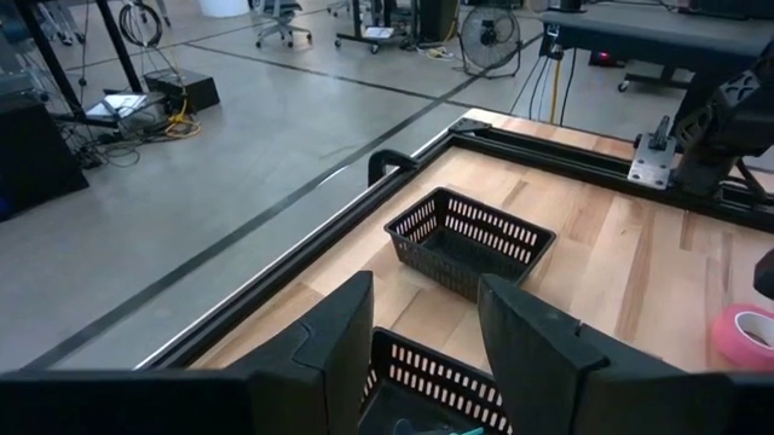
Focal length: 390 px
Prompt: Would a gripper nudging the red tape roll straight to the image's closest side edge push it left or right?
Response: right

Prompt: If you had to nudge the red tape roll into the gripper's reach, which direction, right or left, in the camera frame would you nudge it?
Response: left

